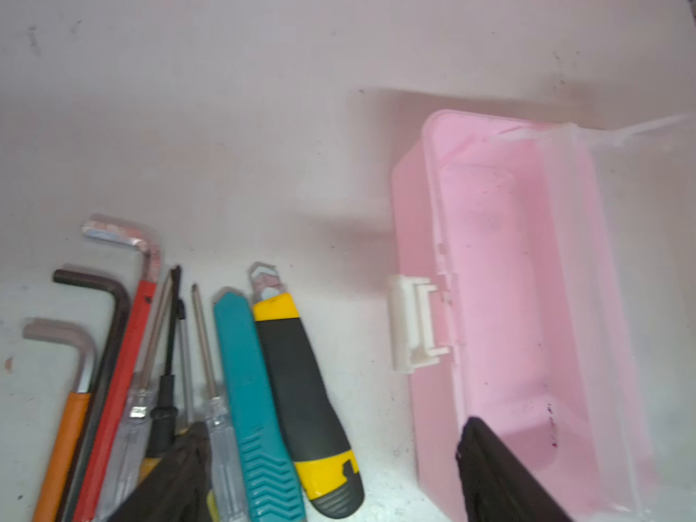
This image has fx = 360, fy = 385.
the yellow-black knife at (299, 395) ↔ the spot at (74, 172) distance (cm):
21
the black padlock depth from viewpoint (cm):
Can't see any black padlock
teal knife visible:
True
